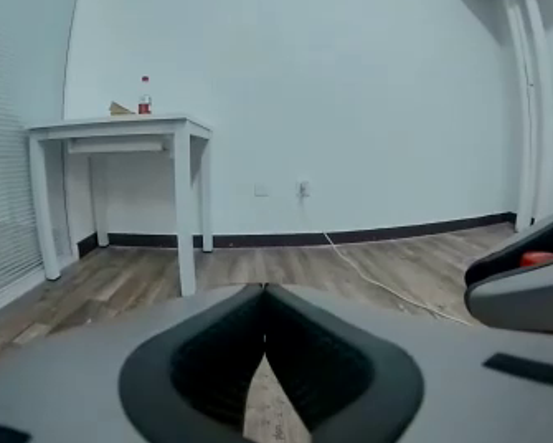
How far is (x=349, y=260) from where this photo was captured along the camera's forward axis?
144.6cm

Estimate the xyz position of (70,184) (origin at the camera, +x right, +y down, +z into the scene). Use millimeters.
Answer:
(-1179, -151, 1153)

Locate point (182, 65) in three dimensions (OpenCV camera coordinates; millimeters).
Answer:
(-577, -931, 1238)

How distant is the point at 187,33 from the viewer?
1177 millimetres

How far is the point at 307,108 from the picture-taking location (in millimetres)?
1414

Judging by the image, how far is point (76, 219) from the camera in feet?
4.09

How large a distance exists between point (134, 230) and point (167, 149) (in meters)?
0.81

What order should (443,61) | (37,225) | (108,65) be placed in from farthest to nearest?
(443,61), (108,65), (37,225)

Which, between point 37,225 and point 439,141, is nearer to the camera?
point 37,225

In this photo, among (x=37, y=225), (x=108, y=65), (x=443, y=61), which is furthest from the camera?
(x=443, y=61)

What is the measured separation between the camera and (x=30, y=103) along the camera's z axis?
0.76 metres

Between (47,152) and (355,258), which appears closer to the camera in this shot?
(47,152)

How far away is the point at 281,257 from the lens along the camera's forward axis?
58.97 inches

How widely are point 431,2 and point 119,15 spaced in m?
2.32

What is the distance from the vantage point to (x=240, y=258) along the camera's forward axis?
57.37 inches

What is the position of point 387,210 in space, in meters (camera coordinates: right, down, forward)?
(0.767, -0.052, 1.680)

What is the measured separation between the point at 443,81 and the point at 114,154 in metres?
2.37

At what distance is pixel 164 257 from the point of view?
4.729 feet

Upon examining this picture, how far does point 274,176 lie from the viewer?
1.52 metres

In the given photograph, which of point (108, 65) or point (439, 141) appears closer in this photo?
point (108, 65)

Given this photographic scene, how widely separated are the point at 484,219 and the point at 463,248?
0.66 meters

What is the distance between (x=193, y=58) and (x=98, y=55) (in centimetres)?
66.6

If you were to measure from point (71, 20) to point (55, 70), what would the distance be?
35.0cm
